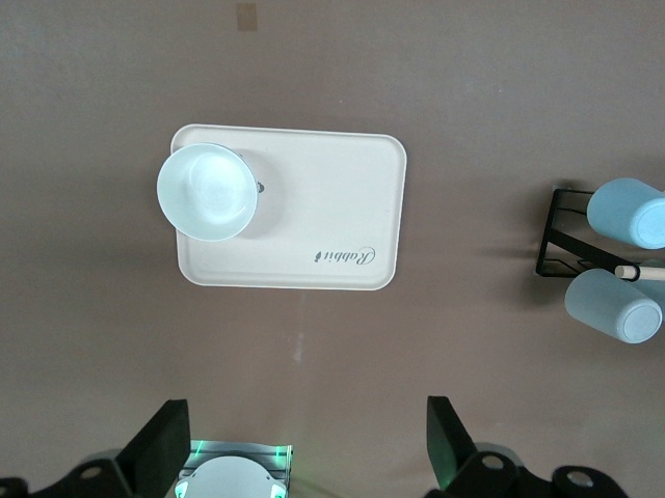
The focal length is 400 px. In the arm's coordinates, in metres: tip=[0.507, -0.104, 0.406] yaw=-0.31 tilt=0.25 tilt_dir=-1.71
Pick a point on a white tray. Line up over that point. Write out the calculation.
White tray: pixel (322, 230)
Where the gripper would land: (314, 199)
Gap right in the picture ≈ 0.010 m
Gap up in the picture ≈ -0.044 m
Picture right, in the arm's axes = (cos(yaw), sin(yaw)) = (cos(-0.31), sin(-0.31)) = (0.952, -0.305)
Picture up, in the arm's axes = (-sin(yaw), cos(yaw)) = (0.305, 0.952)
Move = gap right × picture right + gap up × picture up = 0.010 × (0.952, -0.305) + (-0.044) × (0.305, 0.952) = (-0.004, -0.045) m
New position = tip + move = (0.507, -0.104) + (-0.004, -0.045) = (0.503, -0.149) m
Length of the move = √((-0.004)² + (-0.045)²) = 0.045 m
Lined up before moving (within 0.02 m)? 0.045 ≥ 0.02, so no
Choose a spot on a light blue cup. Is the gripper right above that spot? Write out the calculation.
Light blue cup: pixel (627, 208)
Where the gripper would land: (314, 199)
Gap right in the picture ≈ 0.348 m
Gap up in the picture ≈ 0.009 m, ignoring height (the point only appears below the landing spot because of the viewpoint)
Picture right, in the arm's axes = (cos(yaw), sin(yaw)) = (cos(-0.31), sin(-0.31)) = (0.952, -0.305)
Picture up, in the arm's axes = (-sin(yaw), cos(yaw)) = (0.305, 0.952)
Move = gap right × picture right + gap up × picture up = 0.348 × (0.952, -0.305) + 0.009 × (0.305, 0.952) = (0.334, -0.098) m
New position = tip + move = (0.507, -0.104) + (0.334, -0.098) = (0.841, -0.202) m
Length of the move = √(0.334² + (-0.098)²) = 0.348 m
Lined up (within 0.02 m)? 0.348 ≥ 0.02, so no
